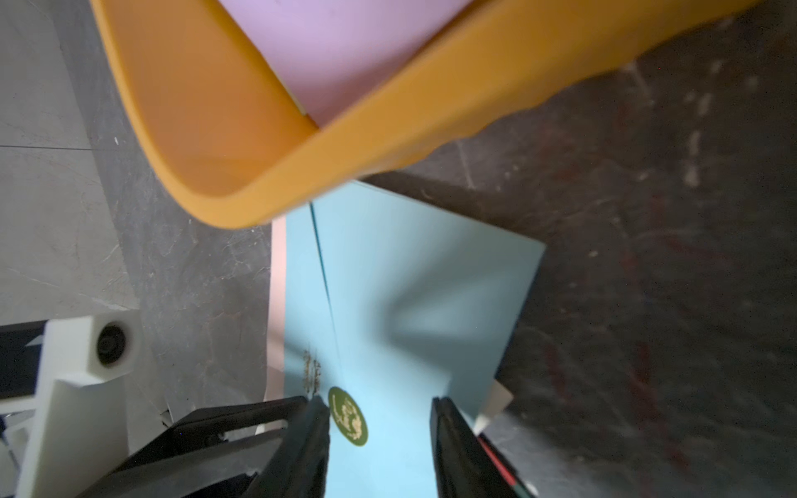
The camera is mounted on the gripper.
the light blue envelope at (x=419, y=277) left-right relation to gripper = right
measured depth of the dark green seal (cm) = 14
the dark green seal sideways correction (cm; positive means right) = -2
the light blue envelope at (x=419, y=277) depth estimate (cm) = 10
